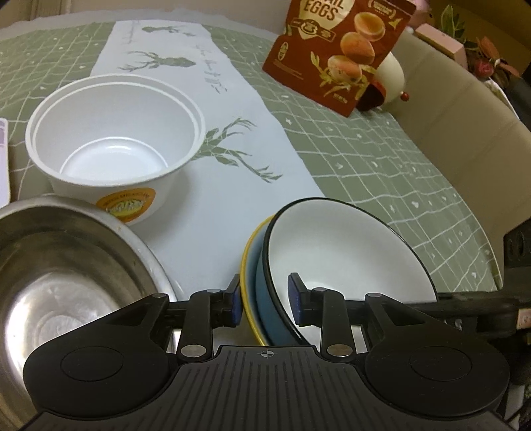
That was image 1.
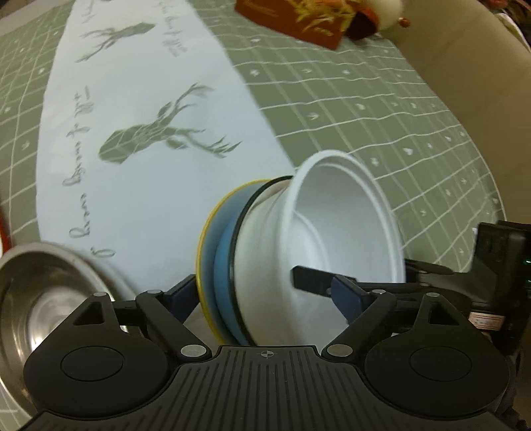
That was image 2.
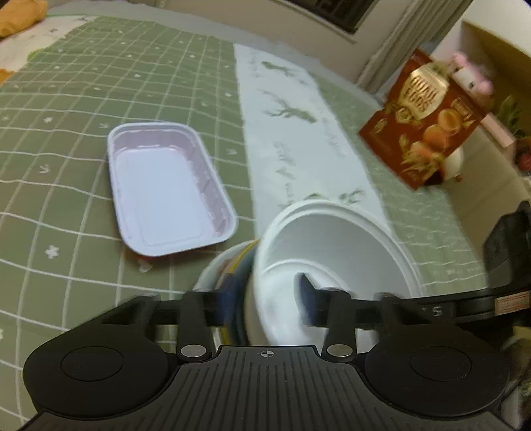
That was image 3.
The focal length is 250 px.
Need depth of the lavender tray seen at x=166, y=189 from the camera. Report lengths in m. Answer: 0.267
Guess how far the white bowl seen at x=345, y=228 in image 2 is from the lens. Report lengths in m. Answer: 0.180
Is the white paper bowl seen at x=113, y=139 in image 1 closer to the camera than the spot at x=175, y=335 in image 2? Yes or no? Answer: No.
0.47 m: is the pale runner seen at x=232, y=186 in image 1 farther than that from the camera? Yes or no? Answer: No.
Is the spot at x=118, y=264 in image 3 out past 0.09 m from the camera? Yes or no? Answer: Yes.
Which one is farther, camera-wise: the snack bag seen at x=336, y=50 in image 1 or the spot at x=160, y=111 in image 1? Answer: snack bag seen at x=336, y=50 in image 1
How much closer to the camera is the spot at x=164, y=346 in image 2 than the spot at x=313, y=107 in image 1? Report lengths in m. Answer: 0.418
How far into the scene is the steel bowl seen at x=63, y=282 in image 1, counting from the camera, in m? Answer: 0.128
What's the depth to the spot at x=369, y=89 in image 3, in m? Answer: 1.845
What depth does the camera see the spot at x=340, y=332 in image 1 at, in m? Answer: 0.069
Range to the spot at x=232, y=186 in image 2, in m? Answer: 0.250
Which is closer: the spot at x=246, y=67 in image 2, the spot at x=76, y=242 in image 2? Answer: spot at x=76, y=242 in image 2
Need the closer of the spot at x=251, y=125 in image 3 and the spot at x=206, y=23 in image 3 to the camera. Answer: spot at x=251, y=125 in image 3
